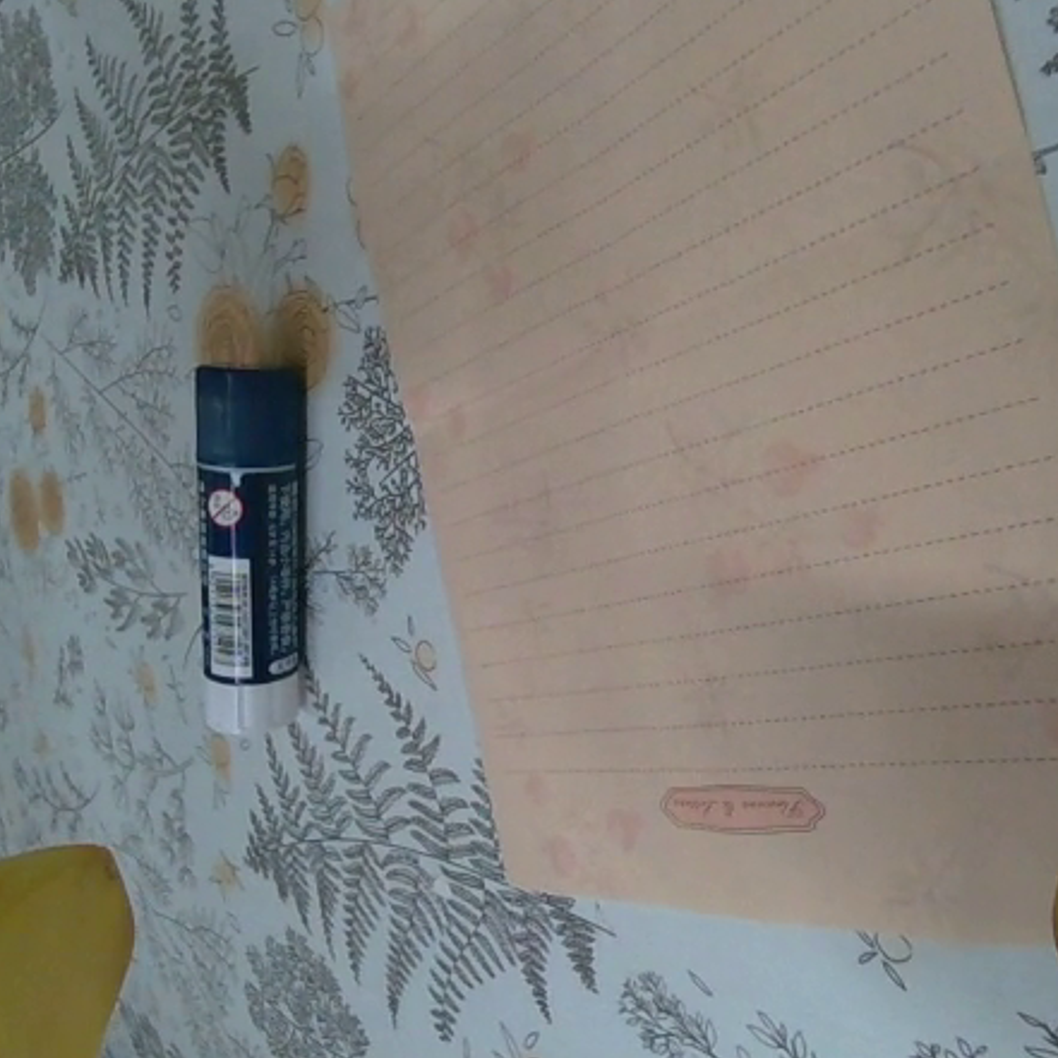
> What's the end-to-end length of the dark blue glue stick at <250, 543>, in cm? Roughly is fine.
10 centimetres
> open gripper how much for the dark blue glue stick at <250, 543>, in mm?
26 millimetres
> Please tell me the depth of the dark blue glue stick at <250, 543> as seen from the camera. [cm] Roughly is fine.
24 centimetres
